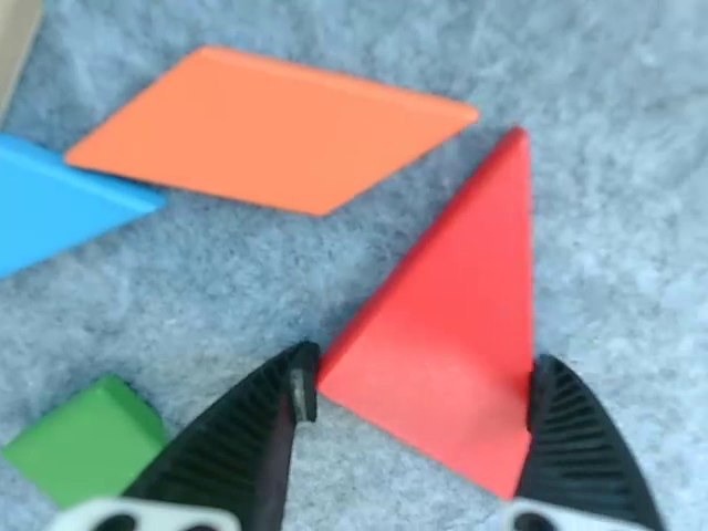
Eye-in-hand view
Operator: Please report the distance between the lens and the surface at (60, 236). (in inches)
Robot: 3.8 inches.
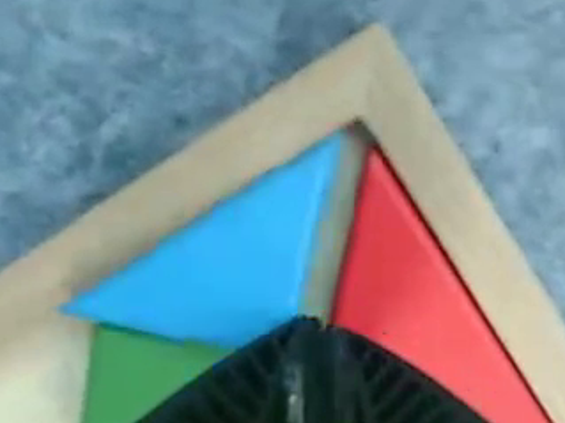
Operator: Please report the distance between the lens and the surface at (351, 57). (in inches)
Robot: 4.5 inches.
